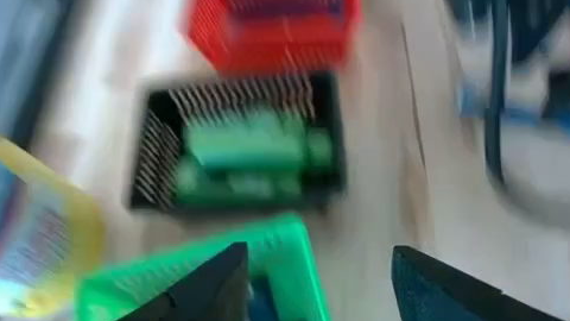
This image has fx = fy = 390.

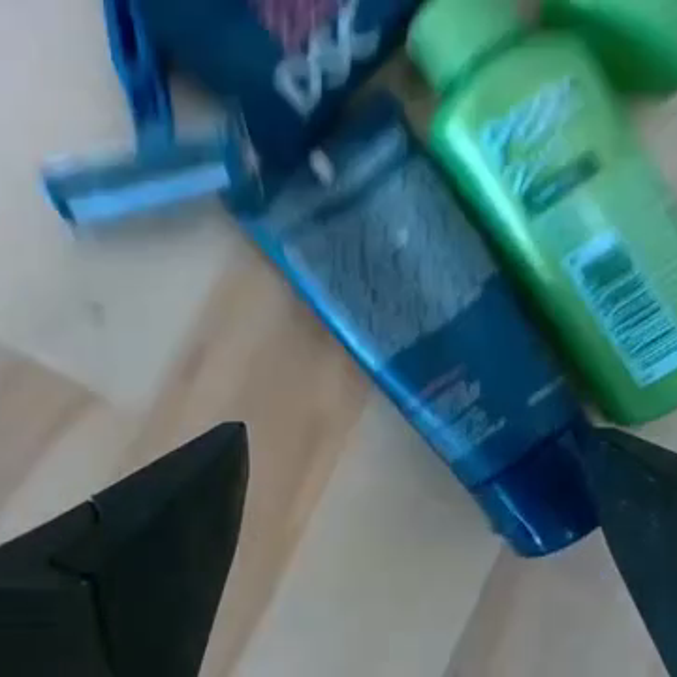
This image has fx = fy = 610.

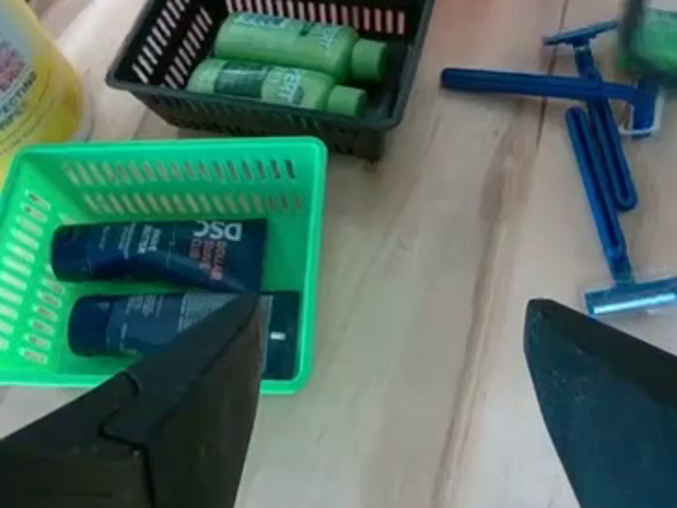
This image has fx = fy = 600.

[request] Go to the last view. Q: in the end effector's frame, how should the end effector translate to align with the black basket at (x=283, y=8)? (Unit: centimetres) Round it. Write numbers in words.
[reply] left: five centimetres, up: five centimetres
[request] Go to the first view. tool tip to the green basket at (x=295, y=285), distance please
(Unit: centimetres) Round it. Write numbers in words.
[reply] seventeen centimetres
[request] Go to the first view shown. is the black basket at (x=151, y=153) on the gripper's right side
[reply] no
